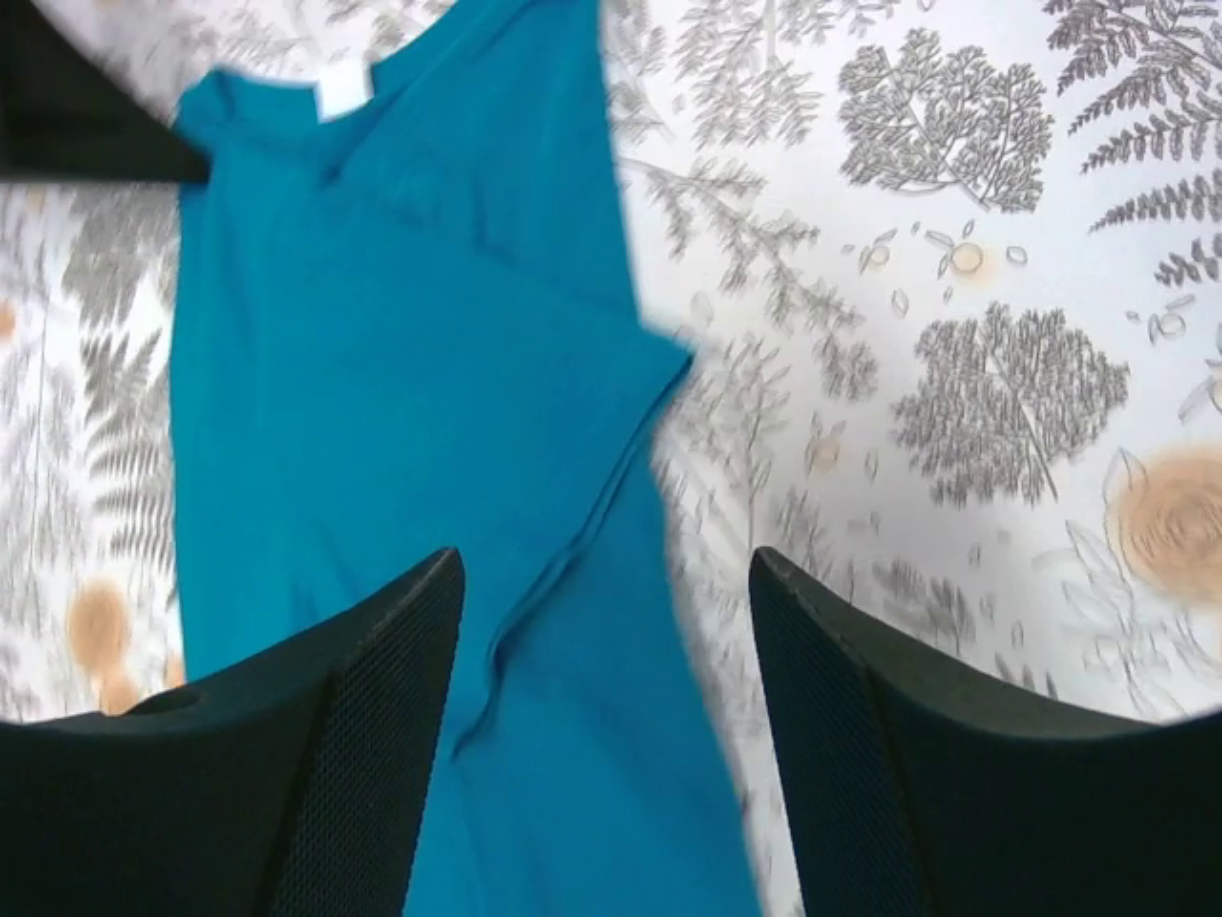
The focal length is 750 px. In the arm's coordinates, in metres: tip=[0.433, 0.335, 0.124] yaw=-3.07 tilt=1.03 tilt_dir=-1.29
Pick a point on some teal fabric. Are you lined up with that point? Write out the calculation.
Teal fabric: at (417, 367)
Spot straight below the gripper: (717, 561)
Offset right in the picture ≈ -0.111 m
Offset up in the picture ≈ 0.072 m
Picture right, in the arm's axes = (cos(yaw), sin(yaw)) = (cos(-3.07), sin(-3.07)) = (-0.997, -0.072)
Picture up, in the arm's axes = (-sin(yaw), cos(yaw)) = (0.072, -0.997)
Move = offset right * picture right + offset up * picture up = -0.111 * (-0.997, -0.072) + 0.072 * (0.072, -0.997) = (0.116, -0.064) m
Goal = tip + move = (0.433, 0.335) + (0.116, -0.064) = (0.549, 0.271) m
Distance to move = sqrt(0.116^2 + (-0.064)^2) = 0.132 m
Lined up (within 0.02 m)? 0.132 >= 0.02, so no
